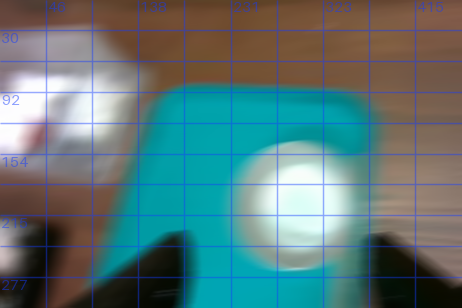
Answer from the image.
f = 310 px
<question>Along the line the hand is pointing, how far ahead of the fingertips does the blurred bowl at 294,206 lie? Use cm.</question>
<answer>About 18.7 centimeters.</answer>
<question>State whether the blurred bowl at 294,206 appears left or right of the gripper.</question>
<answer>Right, no doubt.</answer>
